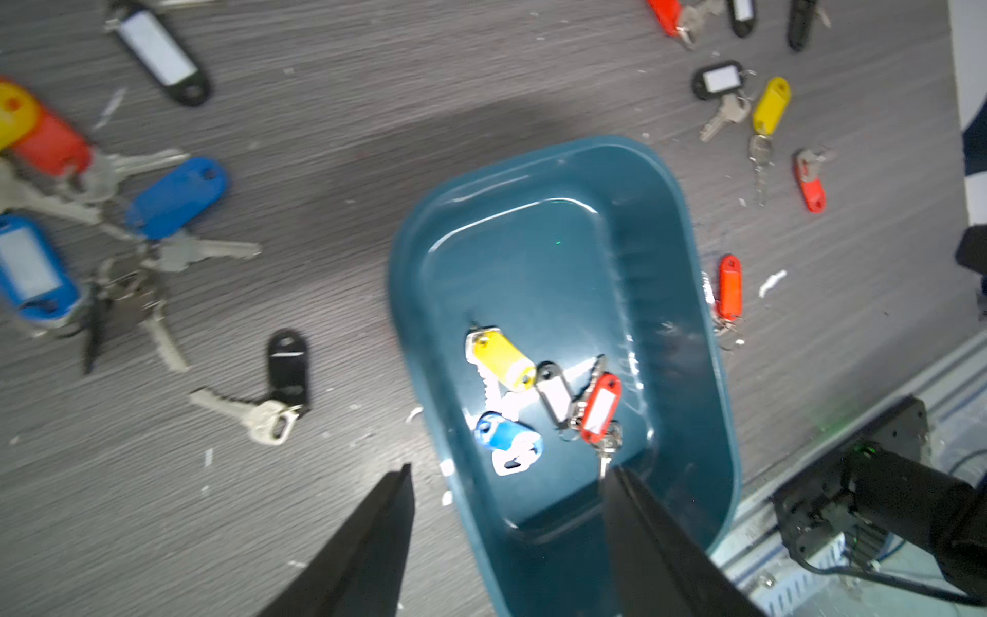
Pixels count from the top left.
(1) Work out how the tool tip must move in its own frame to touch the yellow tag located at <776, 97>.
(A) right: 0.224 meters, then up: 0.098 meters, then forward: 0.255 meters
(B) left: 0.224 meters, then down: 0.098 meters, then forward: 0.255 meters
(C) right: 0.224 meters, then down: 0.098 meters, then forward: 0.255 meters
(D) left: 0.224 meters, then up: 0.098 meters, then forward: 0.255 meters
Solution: A
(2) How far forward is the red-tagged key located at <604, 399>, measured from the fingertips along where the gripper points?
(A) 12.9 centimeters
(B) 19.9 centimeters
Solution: A
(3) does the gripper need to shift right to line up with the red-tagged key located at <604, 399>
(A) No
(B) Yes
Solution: B
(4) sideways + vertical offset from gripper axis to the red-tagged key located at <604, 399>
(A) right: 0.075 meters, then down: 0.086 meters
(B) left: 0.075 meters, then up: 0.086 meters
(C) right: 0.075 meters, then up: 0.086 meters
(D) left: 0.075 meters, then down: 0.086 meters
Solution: A
